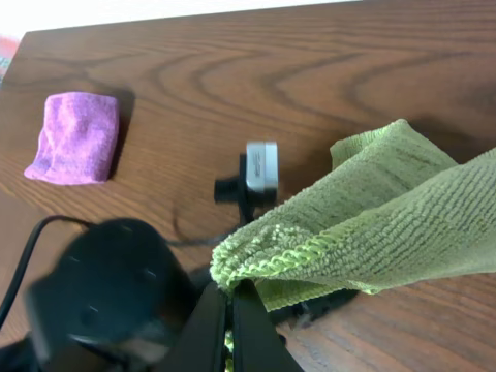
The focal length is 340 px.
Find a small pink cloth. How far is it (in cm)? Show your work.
Location: (80, 129)
Endpoints: (64, 184), (84, 93)
Span in the image = sqrt((84 - 64)**2 + (184 - 93)**2) = 93 px
Physical span ~ 13.1 cm
Distance = focal length * physical span / span in the image = 340 * 13.1 / 93 = 47.9 cm
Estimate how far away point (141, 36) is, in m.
0.54
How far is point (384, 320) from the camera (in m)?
0.25
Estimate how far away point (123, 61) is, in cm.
53.8
